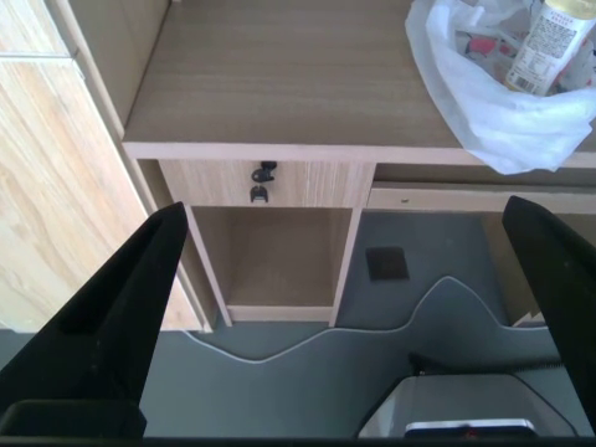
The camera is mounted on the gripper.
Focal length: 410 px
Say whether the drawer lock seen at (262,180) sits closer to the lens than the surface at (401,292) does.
Yes.

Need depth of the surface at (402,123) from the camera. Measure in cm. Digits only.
54.3

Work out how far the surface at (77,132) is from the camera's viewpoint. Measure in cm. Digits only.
49.4

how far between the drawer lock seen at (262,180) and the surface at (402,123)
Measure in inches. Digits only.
7.9

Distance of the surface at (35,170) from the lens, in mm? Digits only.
550

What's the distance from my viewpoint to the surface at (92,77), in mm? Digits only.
451

